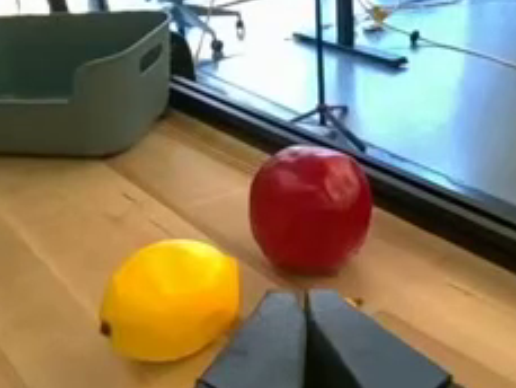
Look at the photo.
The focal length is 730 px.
When the lemon is dragged toward the photo's centre, which side of it trails, left or right?
A. right
B. left
-> B.
Suppose a fan blew on the lemon from the side that faces the centre of the picture. Which way would it get pushed, right or left?
A. left
B. right
-> A.
If a loop walks image rows from top to bottom, which of the red fruit at 314,208 or the lemon does it hit last?
A. the red fruit
B. the lemon
-> B.
